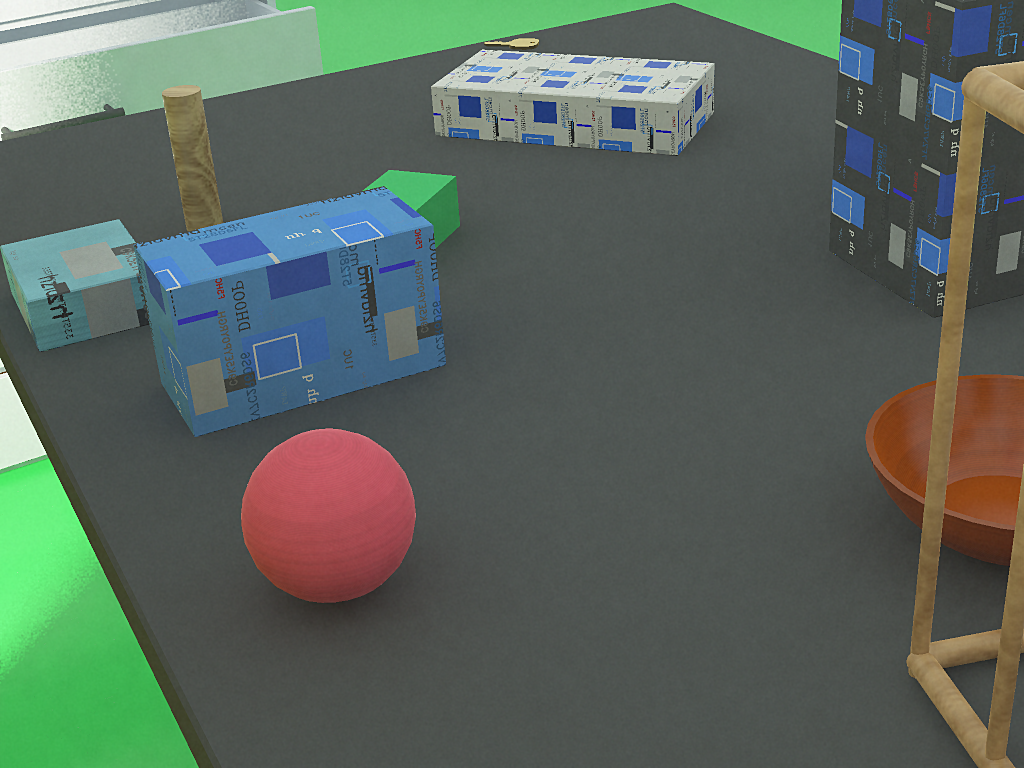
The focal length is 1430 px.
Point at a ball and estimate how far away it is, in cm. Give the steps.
Pixel: (328, 515)
Edges: (267, 454), (389, 576)
Span in pixels = √((389 − 267)² + (576 − 454)²) = 173 px
Physical span ≈ 6.5 cm
Distance = focal length × physical span ÷ span in pixels = 1430 × 6.5 ÷ 173 = 53.7 cm
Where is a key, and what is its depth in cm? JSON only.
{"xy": [517, 44], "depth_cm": 121.3}
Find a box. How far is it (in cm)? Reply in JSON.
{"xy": [76, 284], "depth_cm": 76.5}
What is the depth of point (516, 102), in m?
0.992
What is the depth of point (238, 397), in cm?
67.8
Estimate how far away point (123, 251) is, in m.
0.801
